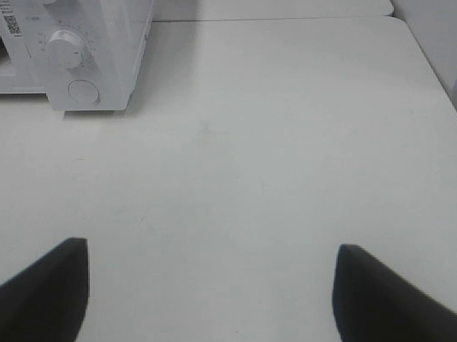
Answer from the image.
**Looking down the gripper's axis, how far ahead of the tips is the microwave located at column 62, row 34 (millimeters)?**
Around 366 millimeters to go.

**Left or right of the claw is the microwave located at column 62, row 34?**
That's left.

